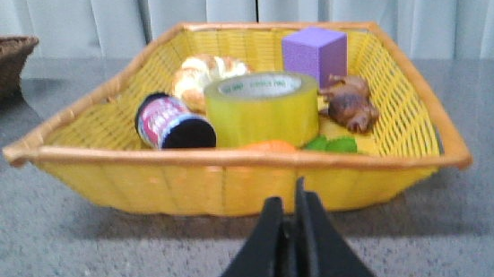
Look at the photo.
Shifting my gaze from the purple cube at <316, 50> to the croissant-looking pastry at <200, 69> in this shot, do my eyes move left or right?
Left.

Suppose the picture is mirrored left-to-right. Is the brown toy animal then to the left or right of the tape?
Left.

Dragging the brown toy animal to the right in the image: toward the centre or away from the centre?
Away from the centre.

